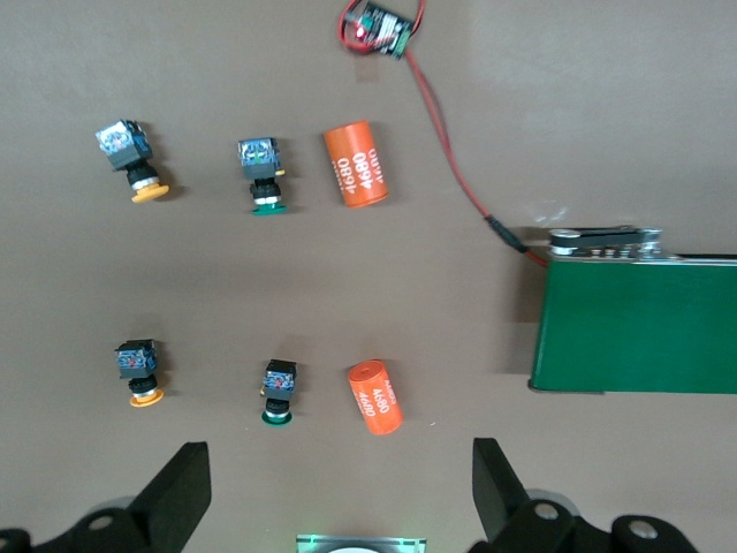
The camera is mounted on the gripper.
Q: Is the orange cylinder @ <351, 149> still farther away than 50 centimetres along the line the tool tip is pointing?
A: no
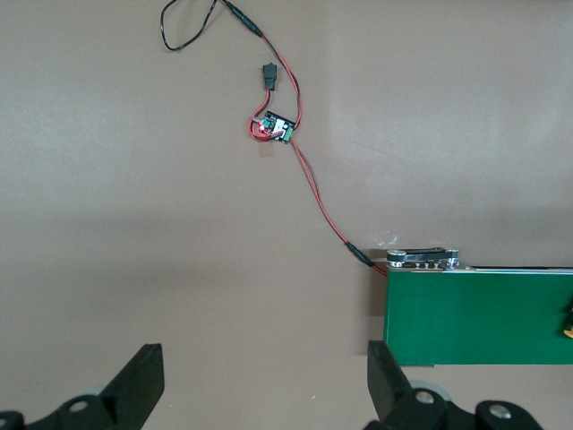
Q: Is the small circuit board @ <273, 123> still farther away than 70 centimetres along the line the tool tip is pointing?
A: no
